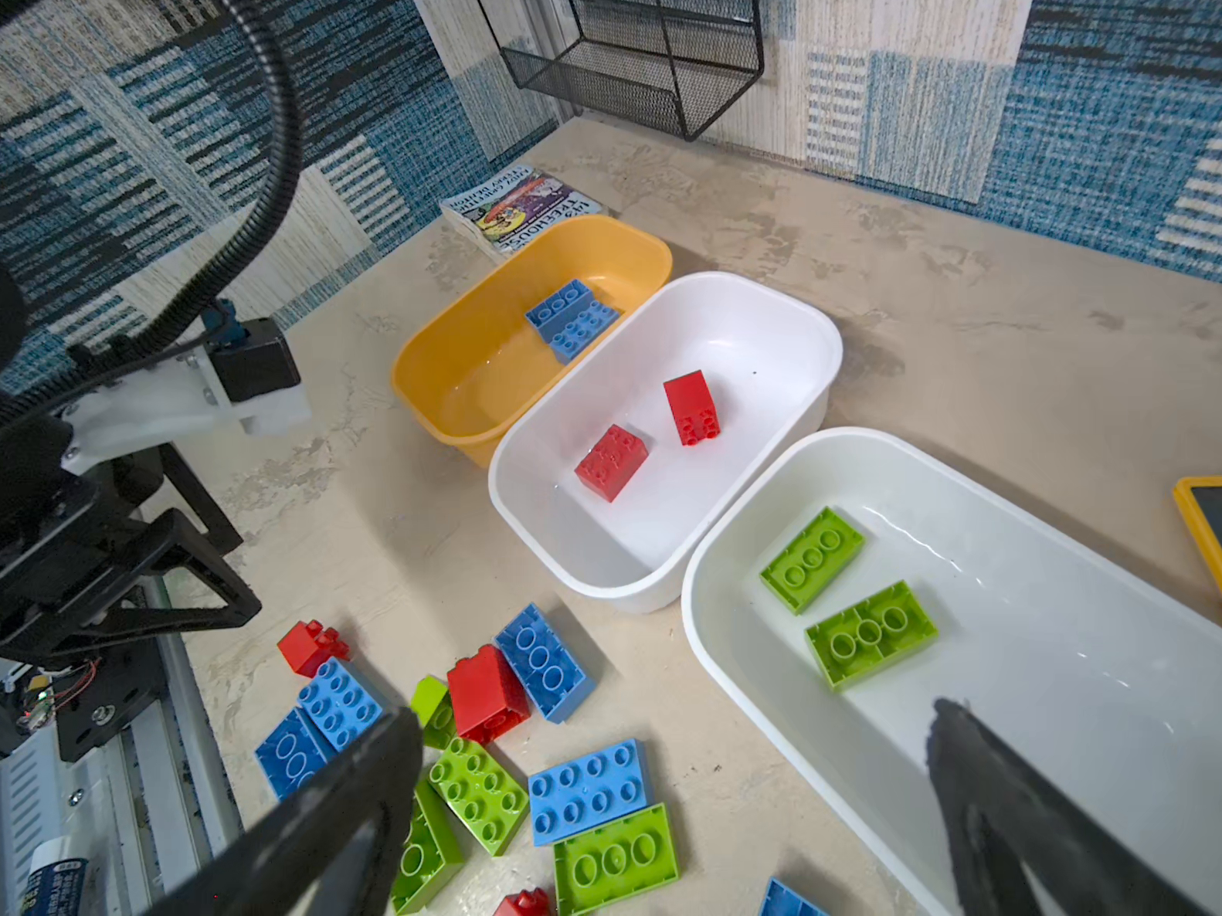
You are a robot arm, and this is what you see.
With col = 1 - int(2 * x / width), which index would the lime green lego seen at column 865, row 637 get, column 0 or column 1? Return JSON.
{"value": "column 0"}

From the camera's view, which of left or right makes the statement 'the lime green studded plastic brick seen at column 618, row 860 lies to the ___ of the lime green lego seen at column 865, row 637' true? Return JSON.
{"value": "left"}

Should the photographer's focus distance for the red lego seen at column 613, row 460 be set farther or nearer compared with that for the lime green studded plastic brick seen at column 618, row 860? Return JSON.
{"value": "farther"}

